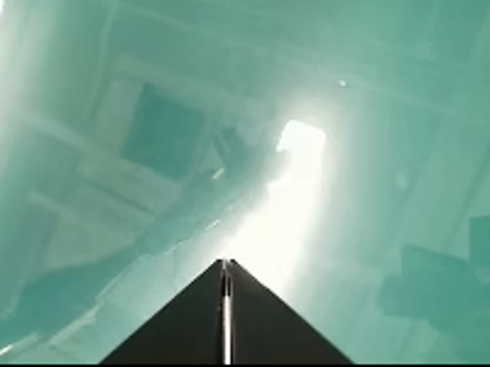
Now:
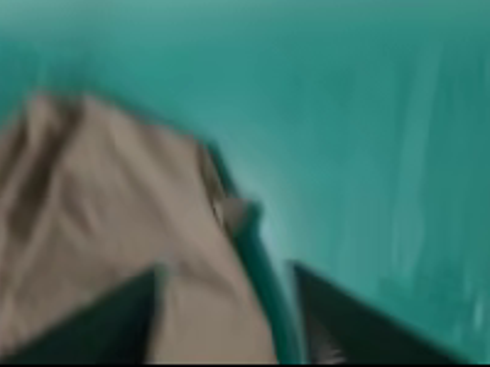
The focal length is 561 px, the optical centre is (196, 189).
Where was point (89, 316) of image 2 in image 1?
on the gripper
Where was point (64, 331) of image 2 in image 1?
on the gripper
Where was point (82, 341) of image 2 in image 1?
on the gripper
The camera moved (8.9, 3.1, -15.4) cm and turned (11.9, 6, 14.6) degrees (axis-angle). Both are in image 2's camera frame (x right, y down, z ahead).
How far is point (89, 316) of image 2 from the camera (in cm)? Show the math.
Match in image 1: it moves with the camera, so can't triangulate
Estimated depth ≈ 15.0 cm
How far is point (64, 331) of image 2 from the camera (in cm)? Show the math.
Match in image 1: it moves with the camera, so can't triangulate
Estimated depth ≈ 14.2 cm
